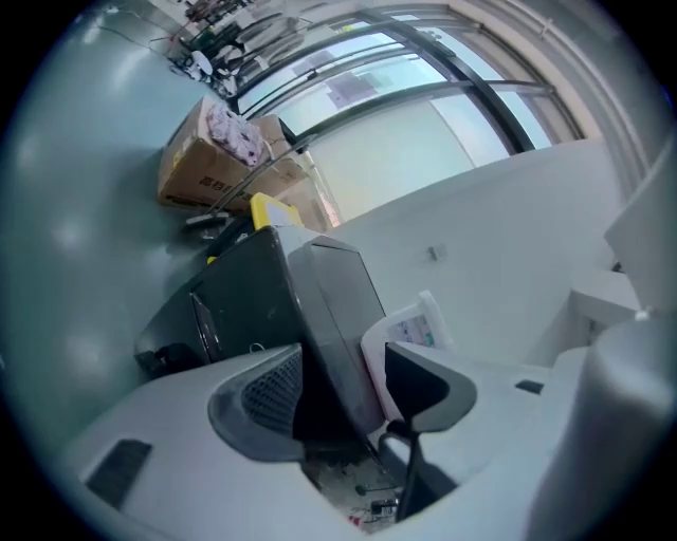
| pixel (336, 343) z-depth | 5.1 in. |
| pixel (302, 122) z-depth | 48.0 in. |
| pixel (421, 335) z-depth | 5.8 in. |
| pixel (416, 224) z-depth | 32.6 in. |
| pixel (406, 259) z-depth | 33.9 in. |
